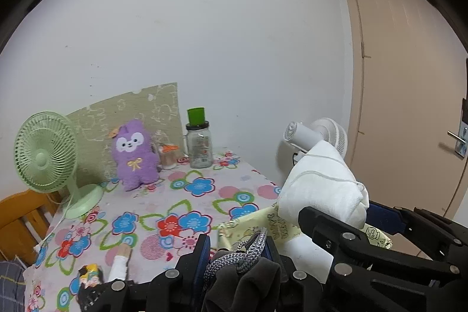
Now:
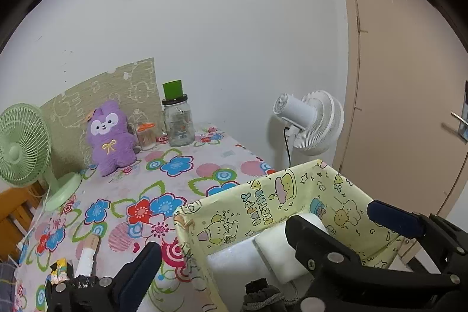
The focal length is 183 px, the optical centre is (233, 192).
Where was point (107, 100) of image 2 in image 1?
[132, 119]
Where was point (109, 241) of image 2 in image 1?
[141, 250]
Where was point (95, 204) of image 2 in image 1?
[122, 216]
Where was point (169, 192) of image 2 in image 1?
[196, 210]
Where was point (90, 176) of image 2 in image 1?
[112, 189]
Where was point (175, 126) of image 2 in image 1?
[197, 149]
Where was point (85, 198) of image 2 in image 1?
[110, 210]
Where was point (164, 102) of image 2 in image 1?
[188, 127]
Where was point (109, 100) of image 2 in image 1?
[134, 119]
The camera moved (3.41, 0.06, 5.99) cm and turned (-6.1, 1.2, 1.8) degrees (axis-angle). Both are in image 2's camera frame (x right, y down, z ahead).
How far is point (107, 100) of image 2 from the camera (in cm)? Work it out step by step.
Match in image 1: (132, 119)
Lens distortion: too large to triangulate
Depth by eye ≈ 42.0 cm
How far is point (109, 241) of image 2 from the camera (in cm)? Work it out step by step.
Match in image 1: (141, 250)
Lens distortion: too large to triangulate
Depth by eye ≈ 25.7 cm
